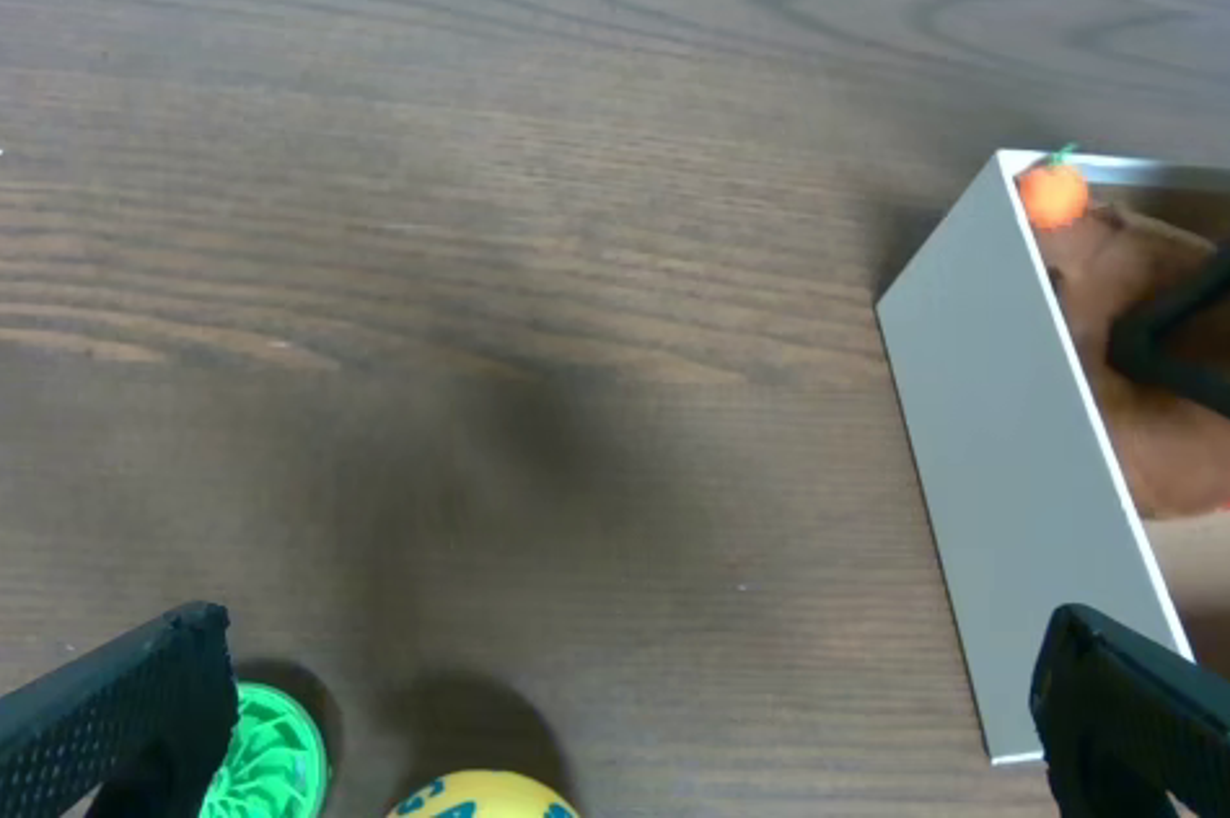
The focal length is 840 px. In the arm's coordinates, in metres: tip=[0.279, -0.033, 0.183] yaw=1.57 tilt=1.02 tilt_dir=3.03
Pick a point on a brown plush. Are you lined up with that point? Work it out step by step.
Brown plush: pixel (1195, 459)
Spot straight below the gripper: (515, 773)
Offset right in the picture: about 0.209 m
Offset up in the picture: about 0.093 m
Picture right, in the arm's axes = (cos(yaw), sin(yaw)) = (cos(1.57), sin(1.57)) = (0.001, 1.000)
Picture up, in the arm's axes = (-sin(yaw), cos(yaw)) = (-1.000, 0.001)
Move = offset right * picture right + offset up * picture up = 0.209 * (0.001, 1.000) + 0.093 * (-1.000, 0.001) = (-0.093, 0.209) m
New position = tip + move = (0.279, -0.033) + (-0.093, 0.209) = (0.186, 0.176) m
Distance to move = sqrt((-0.093)^2 + 0.209^2) = 0.229 m
Lined up (within 0.02 m)? 0.229 >= 0.02, so no
